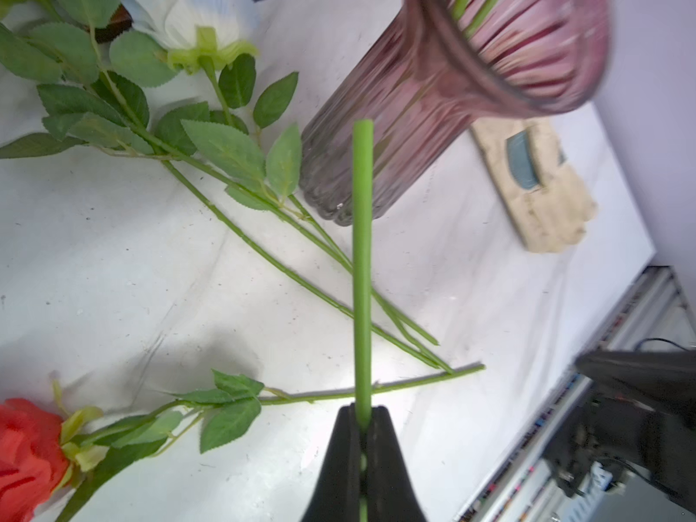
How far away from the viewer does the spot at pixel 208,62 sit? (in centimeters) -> 23.5
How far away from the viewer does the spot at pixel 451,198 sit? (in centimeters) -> 34.0
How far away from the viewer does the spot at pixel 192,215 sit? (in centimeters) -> 25.4
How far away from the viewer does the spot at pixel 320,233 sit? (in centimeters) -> 27.7
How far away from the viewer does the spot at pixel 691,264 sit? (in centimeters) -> 45.5
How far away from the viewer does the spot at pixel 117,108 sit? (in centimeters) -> 22.8
